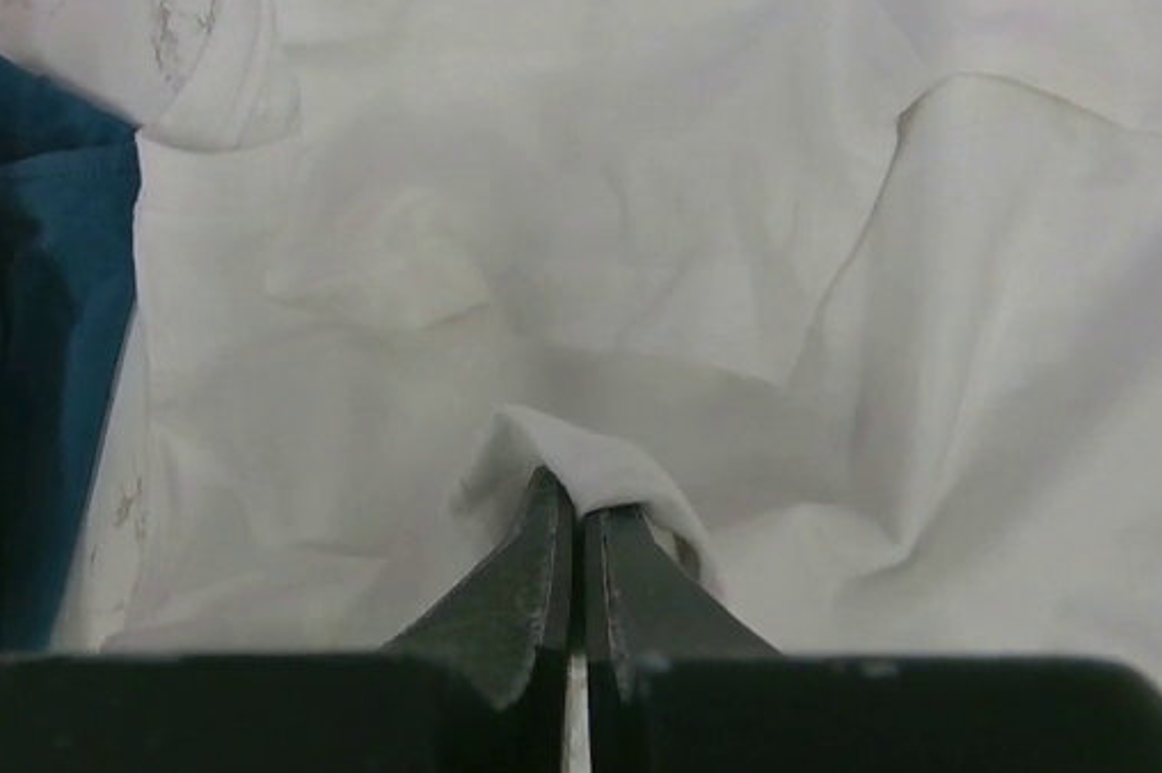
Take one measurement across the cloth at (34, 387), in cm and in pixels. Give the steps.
Actual size ≈ 19.5 cm
Edges: (8, 63), (54, 621)
Apparent size = √((54 − 8)² + (621 − 63)²) = 560 px
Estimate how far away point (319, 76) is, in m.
0.270
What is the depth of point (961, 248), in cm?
19.4
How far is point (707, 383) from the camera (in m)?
0.216
